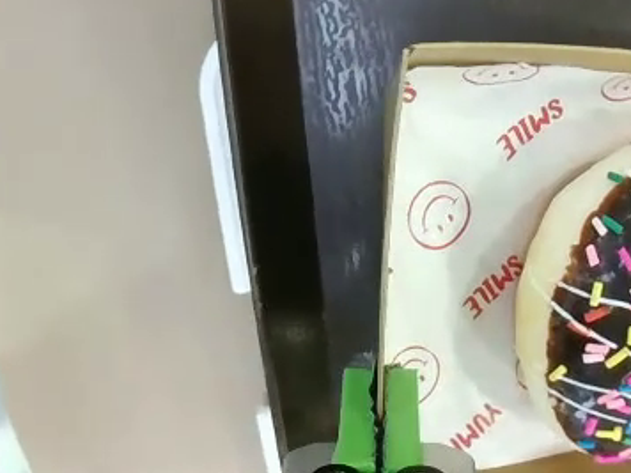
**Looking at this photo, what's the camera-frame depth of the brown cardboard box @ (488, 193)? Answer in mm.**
160

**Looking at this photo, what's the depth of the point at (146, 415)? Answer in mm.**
519

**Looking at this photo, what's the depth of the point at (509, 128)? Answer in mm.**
156

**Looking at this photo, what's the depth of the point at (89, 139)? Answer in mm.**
440

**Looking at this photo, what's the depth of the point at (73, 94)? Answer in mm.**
430

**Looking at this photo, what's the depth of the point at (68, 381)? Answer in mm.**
518

